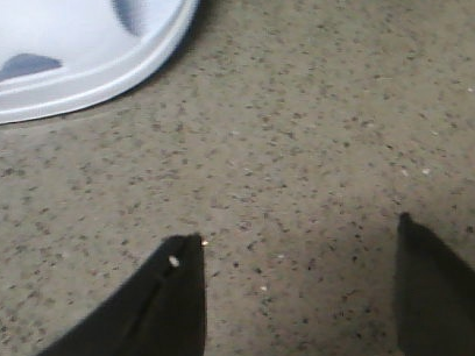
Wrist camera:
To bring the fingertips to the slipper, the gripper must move 0.107 m left, 0.027 m up and 0.156 m forward.
